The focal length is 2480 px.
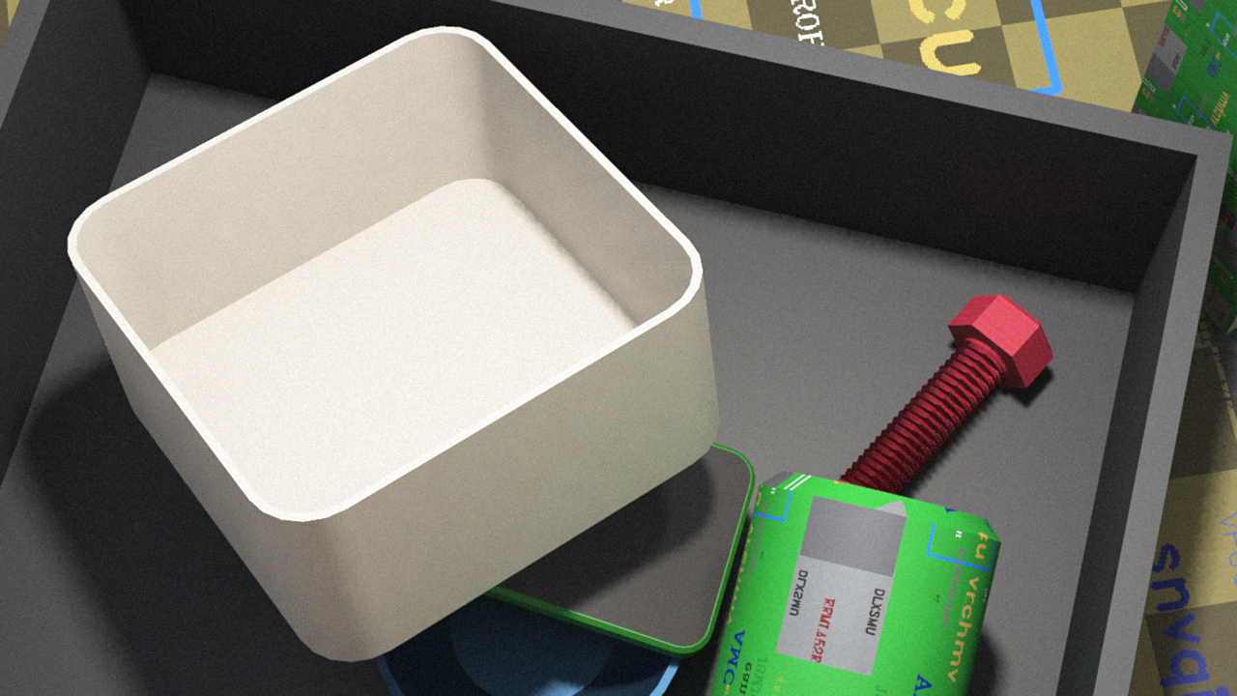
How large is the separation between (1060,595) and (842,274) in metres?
0.143

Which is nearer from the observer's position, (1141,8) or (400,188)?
(400,188)

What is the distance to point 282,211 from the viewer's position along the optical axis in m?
0.841

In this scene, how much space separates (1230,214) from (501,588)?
0.277 meters

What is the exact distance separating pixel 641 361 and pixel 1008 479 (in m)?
0.198

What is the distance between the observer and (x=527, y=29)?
0.839m

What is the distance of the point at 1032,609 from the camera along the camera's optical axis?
2.843 ft

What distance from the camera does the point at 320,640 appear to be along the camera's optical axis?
75.4cm

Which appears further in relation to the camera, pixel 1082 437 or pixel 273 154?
pixel 1082 437

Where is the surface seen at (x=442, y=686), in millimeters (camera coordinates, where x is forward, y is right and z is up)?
(849, -60, -116)

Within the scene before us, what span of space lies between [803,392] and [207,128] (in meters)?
0.248

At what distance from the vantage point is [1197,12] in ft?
2.553

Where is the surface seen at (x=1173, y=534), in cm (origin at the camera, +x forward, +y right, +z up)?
(87.8, 19.7, -6.6)

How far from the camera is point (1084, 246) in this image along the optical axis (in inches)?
34.77

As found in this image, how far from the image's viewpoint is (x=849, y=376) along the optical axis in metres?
0.900

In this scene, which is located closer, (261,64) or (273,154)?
(273,154)

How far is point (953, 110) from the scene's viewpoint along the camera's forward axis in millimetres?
814
